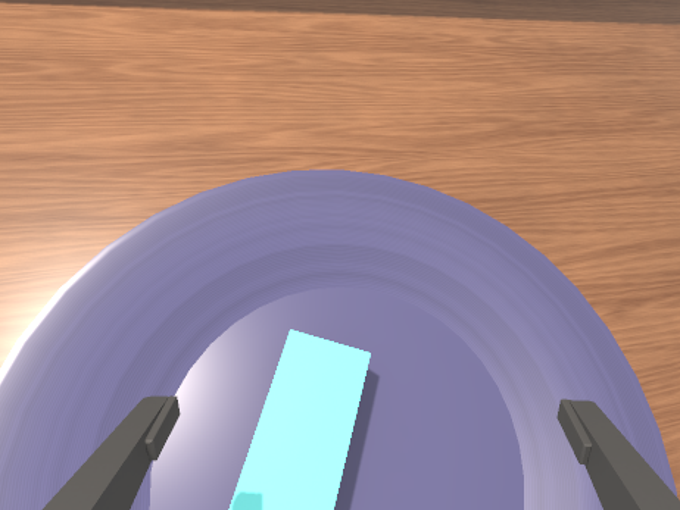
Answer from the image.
[INFO] camera-to-block seen at x=299, y=447 distance: 168 millimetres
[INFO] more remote of the plate seen at x=426, y=421 and point x=611, y=5: Point x=611, y=5
[INFO] point x=371, y=80 depth from viewpoint: 286 millimetres
[INFO] the plate seen at x=426, y=421 distance from the block seen at x=299, y=447: 54 millimetres
[INFO] distance camera to point x=551, y=241: 249 millimetres
